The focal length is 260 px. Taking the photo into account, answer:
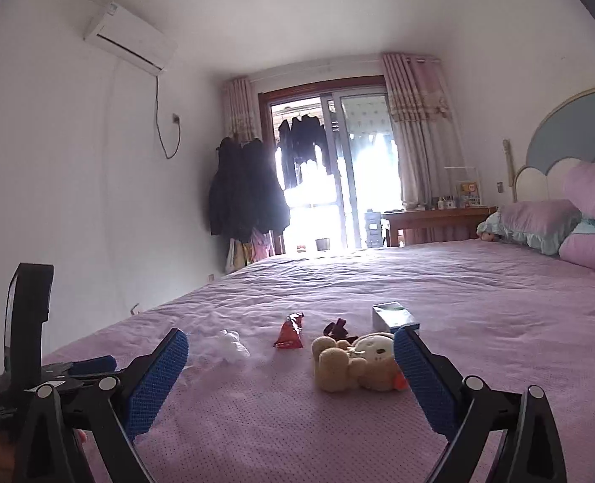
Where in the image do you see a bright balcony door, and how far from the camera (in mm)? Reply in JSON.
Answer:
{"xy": [331, 164], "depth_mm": 2779}

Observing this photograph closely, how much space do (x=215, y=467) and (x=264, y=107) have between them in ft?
10.52

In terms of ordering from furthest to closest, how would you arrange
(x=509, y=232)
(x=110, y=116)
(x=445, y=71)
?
(x=445, y=71) > (x=110, y=116) > (x=509, y=232)

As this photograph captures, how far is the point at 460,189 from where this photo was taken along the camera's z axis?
2.23m

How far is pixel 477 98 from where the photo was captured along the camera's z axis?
5.431ft

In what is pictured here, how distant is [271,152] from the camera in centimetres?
273.0

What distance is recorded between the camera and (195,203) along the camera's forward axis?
214.0 centimetres

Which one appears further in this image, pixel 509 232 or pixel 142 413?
pixel 509 232

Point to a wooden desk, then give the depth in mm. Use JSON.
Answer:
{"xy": [436, 220], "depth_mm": 2031}

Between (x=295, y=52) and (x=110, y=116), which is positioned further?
(x=295, y=52)

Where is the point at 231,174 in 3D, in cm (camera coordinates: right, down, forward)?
(-60.4, -61.9, 226.6)

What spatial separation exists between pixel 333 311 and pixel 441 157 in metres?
2.49

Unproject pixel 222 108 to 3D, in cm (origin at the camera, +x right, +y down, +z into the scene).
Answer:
(-85.0, -155.3, 261.5)

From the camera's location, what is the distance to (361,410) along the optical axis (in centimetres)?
22.5

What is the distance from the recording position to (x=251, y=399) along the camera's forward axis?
0.26 metres

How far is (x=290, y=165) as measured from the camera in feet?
10.19

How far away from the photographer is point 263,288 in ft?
2.72

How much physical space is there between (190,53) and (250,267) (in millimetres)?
2187

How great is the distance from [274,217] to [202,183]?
2.544 ft
